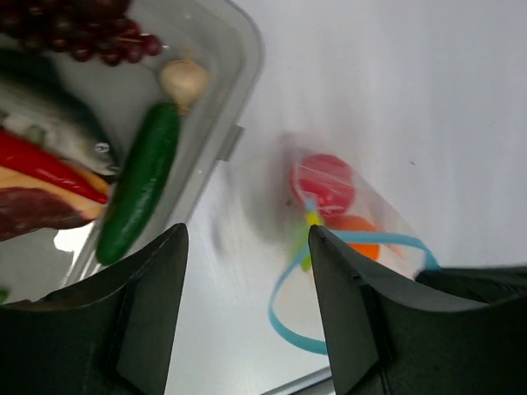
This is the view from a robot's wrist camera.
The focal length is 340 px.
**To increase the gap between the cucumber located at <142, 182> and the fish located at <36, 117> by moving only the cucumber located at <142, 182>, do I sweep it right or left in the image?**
right

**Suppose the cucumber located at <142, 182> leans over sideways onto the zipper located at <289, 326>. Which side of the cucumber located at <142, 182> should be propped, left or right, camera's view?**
right

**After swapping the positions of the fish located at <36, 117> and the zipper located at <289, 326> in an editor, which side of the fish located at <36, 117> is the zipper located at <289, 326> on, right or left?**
left

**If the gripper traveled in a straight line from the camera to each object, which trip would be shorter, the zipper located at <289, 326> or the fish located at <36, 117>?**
the fish

